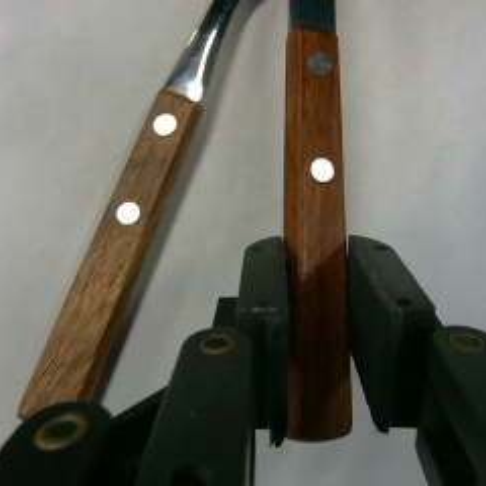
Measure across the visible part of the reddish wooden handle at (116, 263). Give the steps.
Physical size ≈ 1.5 cm
Opposite edges: (87, 250), (137, 272)
Size in the image = sqrt((137 - 87)^2 + (272 - 250)^2) = 55 px
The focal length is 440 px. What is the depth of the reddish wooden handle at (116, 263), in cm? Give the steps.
Depth = focal length * physical size / size in the image = 440 * 1.5 / 55 = 12.0 cm
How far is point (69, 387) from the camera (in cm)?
11.6
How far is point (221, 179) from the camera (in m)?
0.135
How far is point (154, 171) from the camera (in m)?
0.122
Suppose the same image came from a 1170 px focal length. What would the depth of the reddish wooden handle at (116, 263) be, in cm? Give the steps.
Depth = focal length * physical size / size in the image = 1170 * 1.5 / 55 = 31.9 cm
